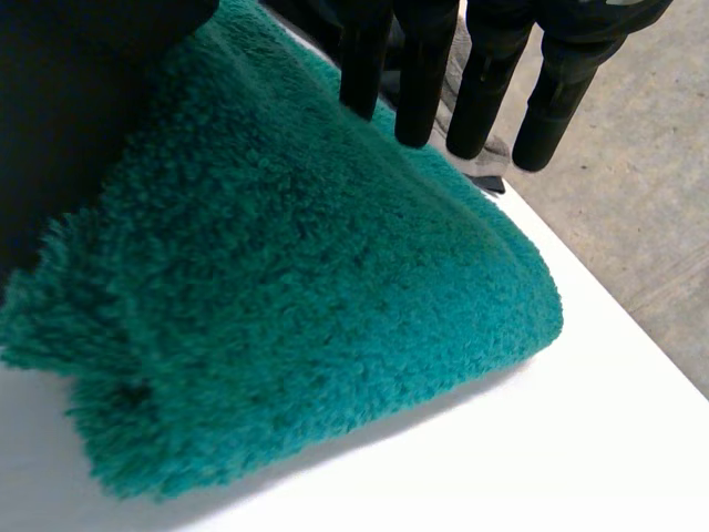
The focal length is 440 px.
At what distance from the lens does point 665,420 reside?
1.057 ft

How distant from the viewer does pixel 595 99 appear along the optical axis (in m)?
0.687

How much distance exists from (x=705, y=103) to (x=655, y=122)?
0.187ft

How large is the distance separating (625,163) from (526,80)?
24.0cm

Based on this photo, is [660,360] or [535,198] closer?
[660,360]

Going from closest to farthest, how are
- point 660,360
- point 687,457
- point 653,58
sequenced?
point 687,457 < point 660,360 < point 653,58

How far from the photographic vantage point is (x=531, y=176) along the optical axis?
2.438ft

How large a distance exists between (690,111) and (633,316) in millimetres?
294

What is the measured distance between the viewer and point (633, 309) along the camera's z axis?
2.004ft

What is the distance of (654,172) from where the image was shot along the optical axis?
61.7 cm

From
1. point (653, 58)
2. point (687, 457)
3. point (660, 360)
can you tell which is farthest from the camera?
point (653, 58)

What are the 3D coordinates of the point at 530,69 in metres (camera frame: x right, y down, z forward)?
(0.320, -0.345, 0.773)

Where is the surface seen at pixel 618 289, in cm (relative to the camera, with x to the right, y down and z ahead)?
(38.8, 4.0, 62.6)

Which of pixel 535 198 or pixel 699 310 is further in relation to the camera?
pixel 535 198

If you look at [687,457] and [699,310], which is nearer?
[687,457]

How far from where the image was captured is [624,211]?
0.637m

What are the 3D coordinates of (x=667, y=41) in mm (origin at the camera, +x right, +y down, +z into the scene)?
(461, -322, 629)

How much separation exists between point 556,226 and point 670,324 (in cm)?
21.0

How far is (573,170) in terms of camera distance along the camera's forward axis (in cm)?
69.6

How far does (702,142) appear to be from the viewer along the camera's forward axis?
1.912 feet

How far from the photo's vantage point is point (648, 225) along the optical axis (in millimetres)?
612

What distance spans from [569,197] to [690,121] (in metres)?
0.179

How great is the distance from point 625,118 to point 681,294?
10.78 inches
